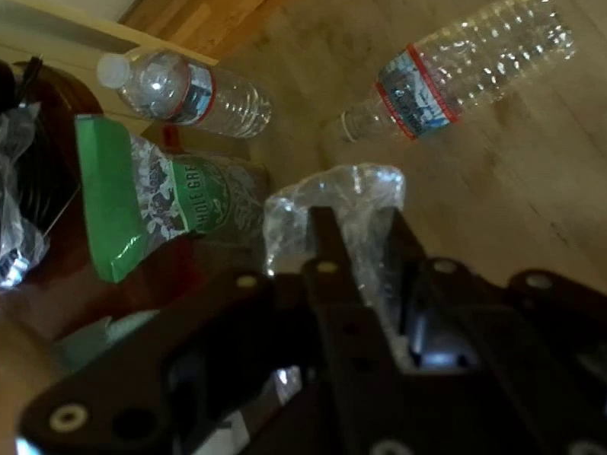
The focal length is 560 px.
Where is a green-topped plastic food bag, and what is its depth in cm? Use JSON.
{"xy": [158, 195], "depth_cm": 46.4}
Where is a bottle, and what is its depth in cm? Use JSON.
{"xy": [182, 92], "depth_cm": 48.4}
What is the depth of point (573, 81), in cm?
42.6
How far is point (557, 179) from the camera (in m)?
0.428
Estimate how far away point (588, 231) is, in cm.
41.3
